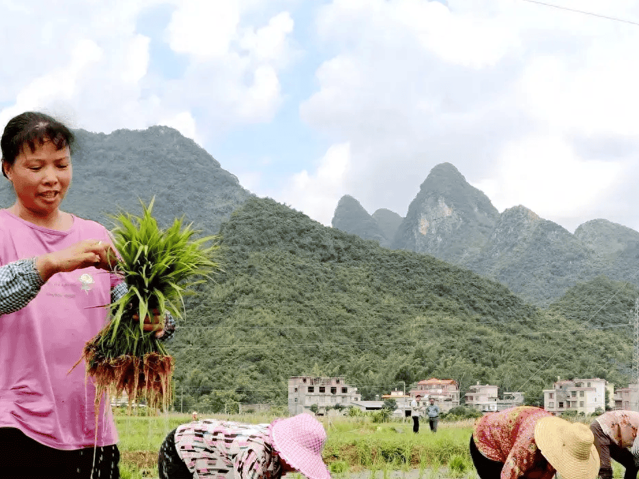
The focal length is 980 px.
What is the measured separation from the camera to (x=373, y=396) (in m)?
57.3

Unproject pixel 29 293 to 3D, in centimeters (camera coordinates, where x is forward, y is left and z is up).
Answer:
(255, 73, -14)

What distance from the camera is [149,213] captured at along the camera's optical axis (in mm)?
2790

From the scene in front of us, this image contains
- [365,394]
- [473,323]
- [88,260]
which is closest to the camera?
[88,260]

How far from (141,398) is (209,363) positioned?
51415 mm

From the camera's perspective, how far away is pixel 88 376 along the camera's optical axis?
2.79 metres

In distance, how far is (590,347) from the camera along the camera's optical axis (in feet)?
228

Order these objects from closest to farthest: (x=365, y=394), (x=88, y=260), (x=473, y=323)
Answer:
(x=88, y=260)
(x=365, y=394)
(x=473, y=323)

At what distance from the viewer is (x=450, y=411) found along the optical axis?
46.7 meters

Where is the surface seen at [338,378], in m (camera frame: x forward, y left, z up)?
(55.94, -1.12, -7.99)

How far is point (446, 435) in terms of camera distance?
18.9 m

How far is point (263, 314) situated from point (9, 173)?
5760 centimetres

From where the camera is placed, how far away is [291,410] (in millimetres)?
44999

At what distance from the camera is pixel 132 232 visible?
2824 mm

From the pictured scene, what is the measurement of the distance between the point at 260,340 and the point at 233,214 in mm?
19921

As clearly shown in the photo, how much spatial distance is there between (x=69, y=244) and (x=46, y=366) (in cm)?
43

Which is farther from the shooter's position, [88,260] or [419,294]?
[419,294]

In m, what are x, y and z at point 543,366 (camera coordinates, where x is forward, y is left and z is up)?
(64.26, -14.93, -8.50)

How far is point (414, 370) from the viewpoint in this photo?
197 feet

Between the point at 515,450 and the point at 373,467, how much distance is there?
858 cm

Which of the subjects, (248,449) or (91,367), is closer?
(91,367)

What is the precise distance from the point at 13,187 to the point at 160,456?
3082 mm

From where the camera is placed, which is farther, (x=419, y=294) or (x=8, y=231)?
(x=419, y=294)
